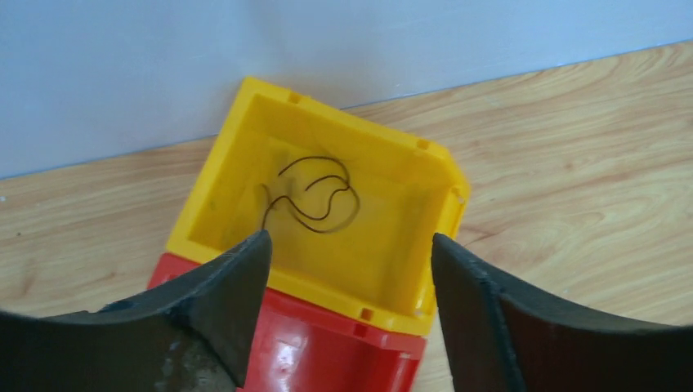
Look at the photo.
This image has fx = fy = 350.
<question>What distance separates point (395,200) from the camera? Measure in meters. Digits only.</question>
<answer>0.300</answer>
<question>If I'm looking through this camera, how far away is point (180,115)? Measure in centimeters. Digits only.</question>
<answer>25.0</answer>
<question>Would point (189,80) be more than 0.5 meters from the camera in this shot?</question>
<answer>No</answer>
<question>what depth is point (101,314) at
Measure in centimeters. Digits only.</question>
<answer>6.7</answer>
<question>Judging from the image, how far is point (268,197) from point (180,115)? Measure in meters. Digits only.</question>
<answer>0.088</answer>
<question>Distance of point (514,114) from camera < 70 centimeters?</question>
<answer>Yes</answer>
